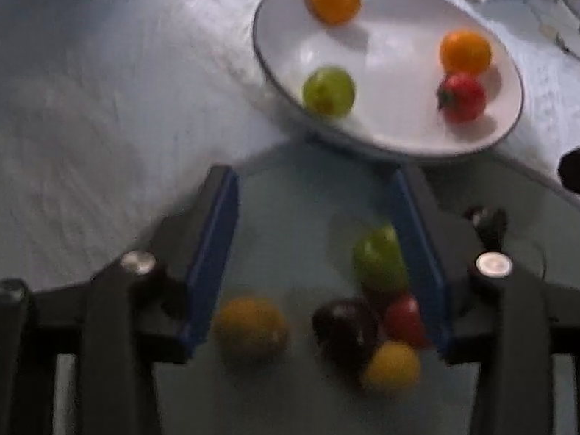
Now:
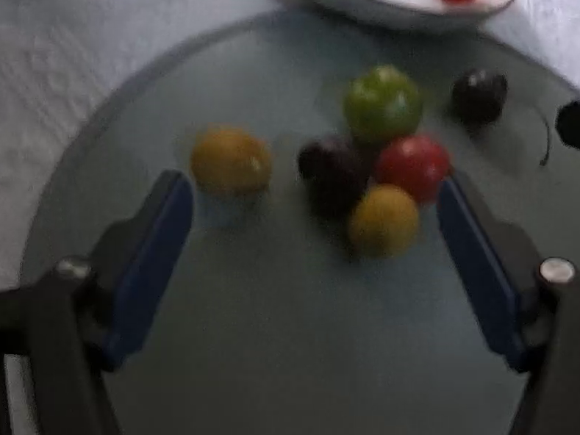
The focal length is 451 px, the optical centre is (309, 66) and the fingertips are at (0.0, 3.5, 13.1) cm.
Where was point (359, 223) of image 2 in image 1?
[369, 378]
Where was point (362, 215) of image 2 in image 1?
[372, 370]
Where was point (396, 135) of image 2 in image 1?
[402, 291]
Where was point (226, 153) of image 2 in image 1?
[246, 323]
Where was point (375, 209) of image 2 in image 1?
[383, 364]
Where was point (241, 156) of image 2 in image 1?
[260, 327]
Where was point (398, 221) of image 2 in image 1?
[403, 371]
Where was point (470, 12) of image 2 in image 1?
[476, 151]
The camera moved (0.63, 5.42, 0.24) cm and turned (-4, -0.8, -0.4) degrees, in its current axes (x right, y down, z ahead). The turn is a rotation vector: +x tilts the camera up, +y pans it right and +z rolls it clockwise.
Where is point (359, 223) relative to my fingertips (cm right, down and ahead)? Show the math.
In image 1: (369, 378)
Lens distortion: too large to triangulate
Depth by eye ≈ 14.1 cm
Right of the camera ≈ 1.7 cm
Down from the camera ≈ 5.1 cm
Offset = (right, down, depth) - fingertips = (1.7, 5.1, 14.1) - (0.0, 3.5, 13.1) = (1.7, 1.6, 1.0) cm
Is that point where the fingertips would close? no
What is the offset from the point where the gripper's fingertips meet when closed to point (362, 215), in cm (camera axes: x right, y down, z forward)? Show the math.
In image 1: (372, 370)
Lens distortion: too large to triangulate
Depth by eye ≈ 14.2 cm
Right of the camera ≈ 1.8 cm
Down from the camera ≈ 4.9 cm
Offset = (right, down, depth) - fingertips = (1.8, 4.9, 14.2) - (0.0, 3.5, 13.1) = (1.8, 1.4, 1.1) cm
Is that point where the fingertips would close? maybe
